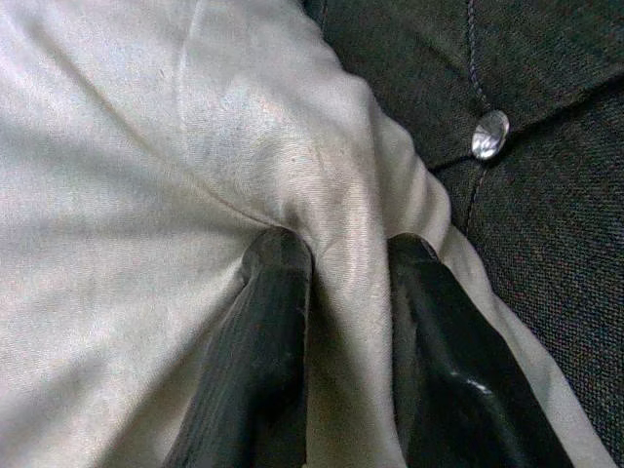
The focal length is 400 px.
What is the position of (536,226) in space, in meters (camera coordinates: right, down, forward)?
(0.079, -0.001, 0.143)

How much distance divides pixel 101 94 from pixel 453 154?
5.54 inches

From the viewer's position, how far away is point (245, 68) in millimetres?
106

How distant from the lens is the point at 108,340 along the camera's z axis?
0.286ft

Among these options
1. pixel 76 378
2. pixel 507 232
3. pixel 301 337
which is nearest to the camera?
pixel 301 337

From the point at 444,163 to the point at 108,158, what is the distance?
0.141 m

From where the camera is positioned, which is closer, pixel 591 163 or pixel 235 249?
pixel 235 249

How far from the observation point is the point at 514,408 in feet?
0.185

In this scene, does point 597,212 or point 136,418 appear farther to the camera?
point 597,212

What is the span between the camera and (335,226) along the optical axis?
8.5 cm

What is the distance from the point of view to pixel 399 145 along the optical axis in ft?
0.414

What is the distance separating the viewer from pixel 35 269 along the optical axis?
0.308 ft

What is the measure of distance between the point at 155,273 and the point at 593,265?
12.9cm

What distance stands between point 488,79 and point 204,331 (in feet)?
0.482

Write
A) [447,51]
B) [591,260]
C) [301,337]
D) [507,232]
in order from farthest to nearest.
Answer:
1. [447,51]
2. [507,232]
3. [591,260]
4. [301,337]

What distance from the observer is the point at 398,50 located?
0.217 metres

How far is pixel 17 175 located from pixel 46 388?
0.052 metres

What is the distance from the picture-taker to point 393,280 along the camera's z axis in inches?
3.12

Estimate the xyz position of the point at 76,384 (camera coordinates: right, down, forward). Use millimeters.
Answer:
(-49, 32, 83)

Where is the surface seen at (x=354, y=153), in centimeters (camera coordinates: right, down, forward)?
(0.9, -1.7, 9.1)

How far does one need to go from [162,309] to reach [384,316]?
0.164 ft

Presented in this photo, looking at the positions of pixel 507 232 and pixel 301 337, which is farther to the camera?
pixel 507 232

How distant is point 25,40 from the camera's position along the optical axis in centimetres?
11.0
